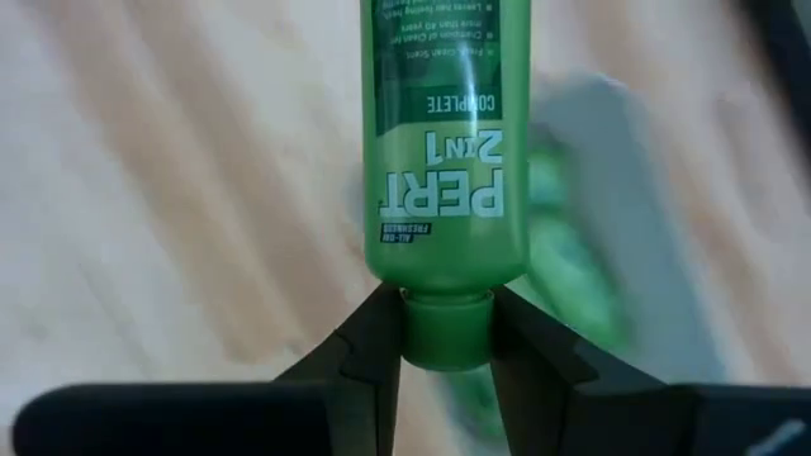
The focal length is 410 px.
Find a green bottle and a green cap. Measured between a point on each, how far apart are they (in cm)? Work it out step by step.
Green bottle: pixel (446, 46), depth ≈ 7.7 cm
Green cap: pixel (446, 318), depth ≈ 8.6 cm
Offset across the image ≈ 5.3 cm
Depth offset = 8.6 - 7.7 = 0.9 cm
Straight-line distance = √(offset across the image² + depth offset²) = √(5.3² + 0.9²) = 5.4 cm
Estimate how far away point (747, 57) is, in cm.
27.2
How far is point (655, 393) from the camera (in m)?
0.04
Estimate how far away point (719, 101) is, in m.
0.27
